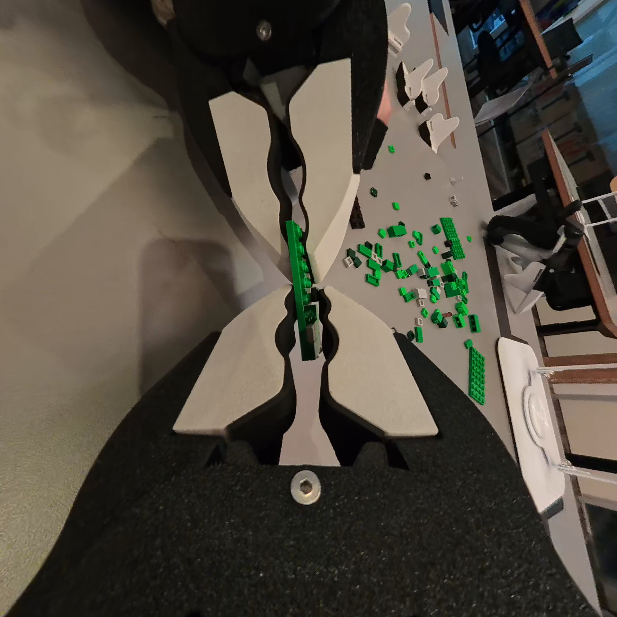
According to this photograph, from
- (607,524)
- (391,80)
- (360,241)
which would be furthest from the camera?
(607,524)

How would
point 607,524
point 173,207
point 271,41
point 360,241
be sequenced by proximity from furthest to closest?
point 607,524 > point 360,241 > point 173,207 > point 271,41

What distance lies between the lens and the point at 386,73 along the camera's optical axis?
453mm

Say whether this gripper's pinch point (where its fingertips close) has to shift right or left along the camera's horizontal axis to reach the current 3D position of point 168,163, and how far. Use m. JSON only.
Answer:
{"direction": "left", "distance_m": 0.086}

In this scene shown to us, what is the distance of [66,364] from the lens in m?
0.111

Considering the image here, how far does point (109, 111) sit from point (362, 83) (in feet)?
0.464

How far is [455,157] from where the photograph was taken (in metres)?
0.561

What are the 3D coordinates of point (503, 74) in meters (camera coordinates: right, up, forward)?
(1.881, 2.258, 2.494)

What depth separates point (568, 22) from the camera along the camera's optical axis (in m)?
2.362

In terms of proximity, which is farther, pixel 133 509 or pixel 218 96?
pixel 218 96

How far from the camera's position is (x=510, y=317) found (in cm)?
45.1

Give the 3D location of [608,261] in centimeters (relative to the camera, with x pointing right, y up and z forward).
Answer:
(217.3, 34.3, 187.5)

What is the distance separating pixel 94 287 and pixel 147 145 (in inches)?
3.60

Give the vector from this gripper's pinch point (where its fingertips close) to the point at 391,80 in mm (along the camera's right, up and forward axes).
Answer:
(147, 396, 316)

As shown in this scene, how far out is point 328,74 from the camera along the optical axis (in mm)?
104

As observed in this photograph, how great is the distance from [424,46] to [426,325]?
2.482 feet

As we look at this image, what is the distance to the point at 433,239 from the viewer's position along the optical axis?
34.5 centimetres

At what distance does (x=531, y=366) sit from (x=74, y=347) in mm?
590

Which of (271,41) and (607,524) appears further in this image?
(607,524)

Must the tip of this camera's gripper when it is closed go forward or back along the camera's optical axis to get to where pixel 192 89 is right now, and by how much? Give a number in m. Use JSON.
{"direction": "back", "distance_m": 0.027}

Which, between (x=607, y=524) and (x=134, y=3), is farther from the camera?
(x=607, y=524)

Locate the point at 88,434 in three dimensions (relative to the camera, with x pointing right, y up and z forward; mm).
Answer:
(-94, -54, 110)

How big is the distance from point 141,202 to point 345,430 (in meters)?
0.157

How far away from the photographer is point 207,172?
0.567 ft

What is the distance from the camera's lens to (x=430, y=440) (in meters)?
0.062

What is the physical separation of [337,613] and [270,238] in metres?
0.124

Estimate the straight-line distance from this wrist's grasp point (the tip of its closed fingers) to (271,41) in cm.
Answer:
10.5
